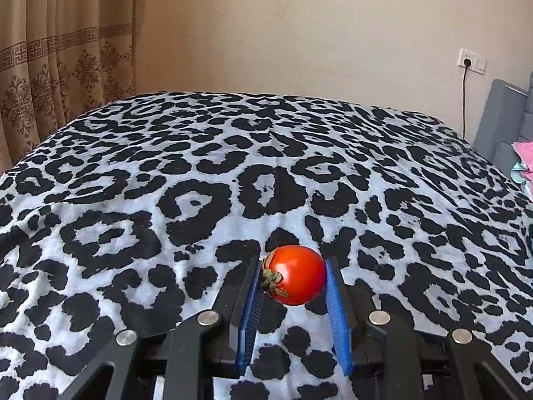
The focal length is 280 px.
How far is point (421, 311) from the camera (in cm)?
17.9
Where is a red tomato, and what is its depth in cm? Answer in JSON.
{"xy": [292, 272], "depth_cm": 11.0}
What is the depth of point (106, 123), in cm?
34.3
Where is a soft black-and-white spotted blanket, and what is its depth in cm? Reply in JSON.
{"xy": [148, 204], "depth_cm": 22.9}
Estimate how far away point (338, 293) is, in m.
0.094
